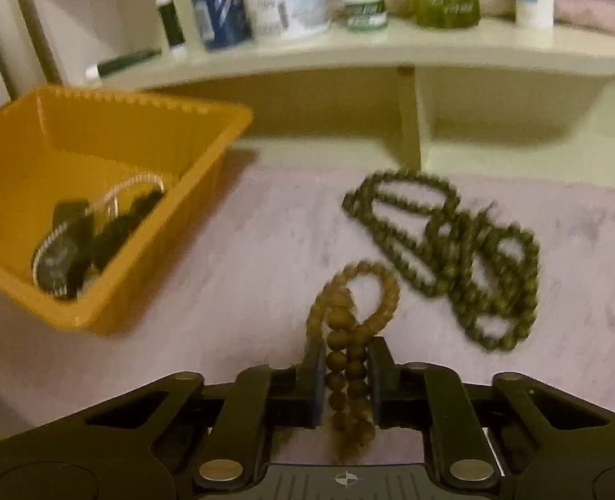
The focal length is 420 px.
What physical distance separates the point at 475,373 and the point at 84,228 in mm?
269

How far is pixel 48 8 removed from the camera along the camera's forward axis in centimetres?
31.5

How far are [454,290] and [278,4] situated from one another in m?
0.23

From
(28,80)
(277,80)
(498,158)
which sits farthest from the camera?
(28,80)

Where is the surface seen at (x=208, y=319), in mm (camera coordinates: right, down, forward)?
(-55, 39, 233)

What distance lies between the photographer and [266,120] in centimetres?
42.3

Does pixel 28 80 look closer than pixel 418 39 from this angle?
No

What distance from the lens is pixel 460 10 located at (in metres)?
0.24

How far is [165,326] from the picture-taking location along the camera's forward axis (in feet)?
0.77

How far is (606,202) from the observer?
23.2 cm

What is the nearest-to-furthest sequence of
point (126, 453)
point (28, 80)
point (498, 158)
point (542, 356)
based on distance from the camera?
point (126, 453) < point (542, 356) < point (498, 158) < point (28, 80)

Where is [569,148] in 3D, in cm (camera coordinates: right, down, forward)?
(21.2, -8.3, 29.6)

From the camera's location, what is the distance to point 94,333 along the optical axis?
0.782 ft

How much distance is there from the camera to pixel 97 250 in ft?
0.80

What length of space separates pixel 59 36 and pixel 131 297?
0.29 m

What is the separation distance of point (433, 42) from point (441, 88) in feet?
0.35

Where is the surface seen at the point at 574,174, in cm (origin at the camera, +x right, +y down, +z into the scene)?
(19.7, -5.6, 27.0)

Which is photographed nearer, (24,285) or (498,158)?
(24,285)

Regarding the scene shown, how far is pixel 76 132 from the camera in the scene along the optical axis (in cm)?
37.1

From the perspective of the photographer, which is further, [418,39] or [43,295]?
[418,39]

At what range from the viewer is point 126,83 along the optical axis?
0.34 metres

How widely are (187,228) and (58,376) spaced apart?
0.455ft

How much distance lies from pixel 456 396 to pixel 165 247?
9.19 inches
